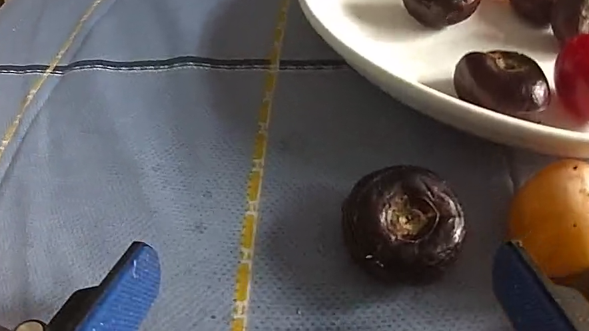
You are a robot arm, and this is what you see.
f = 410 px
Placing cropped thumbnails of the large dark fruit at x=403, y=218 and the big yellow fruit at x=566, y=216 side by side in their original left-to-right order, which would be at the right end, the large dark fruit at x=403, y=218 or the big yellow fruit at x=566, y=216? The big yellow fruit
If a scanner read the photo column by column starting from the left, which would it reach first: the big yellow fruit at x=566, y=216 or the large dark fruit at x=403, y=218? The large dark fruit
